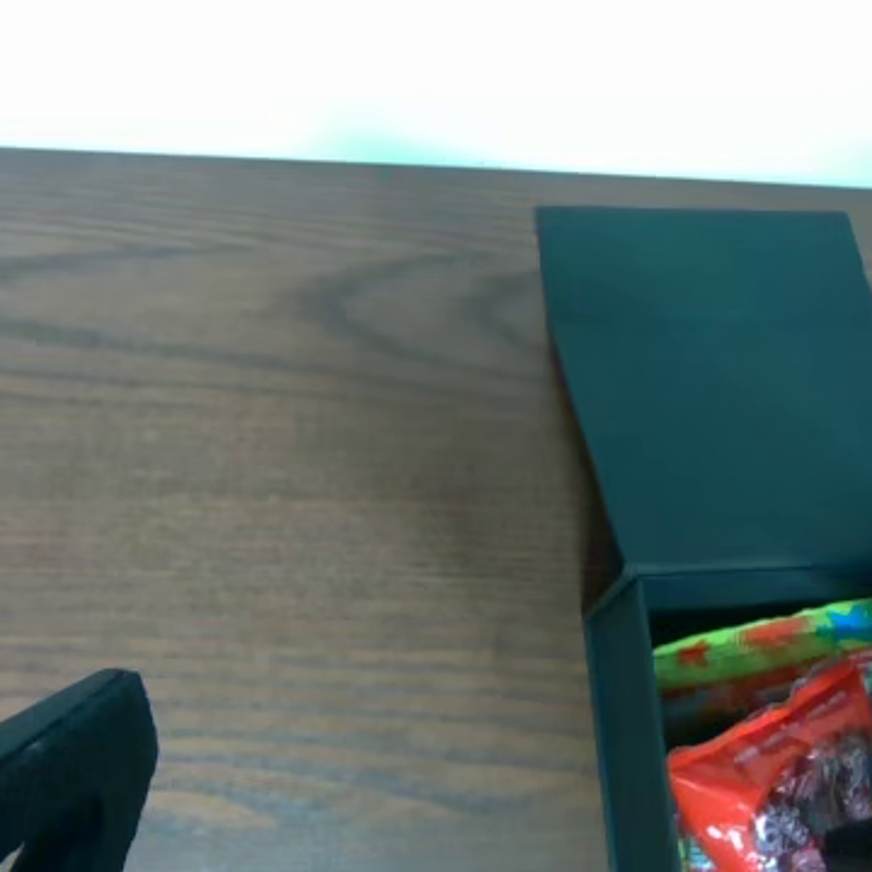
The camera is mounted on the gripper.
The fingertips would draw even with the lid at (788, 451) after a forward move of 10.0 inches.
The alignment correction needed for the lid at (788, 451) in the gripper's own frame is 5.1 inches right and 3.7 inches down.
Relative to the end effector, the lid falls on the right.
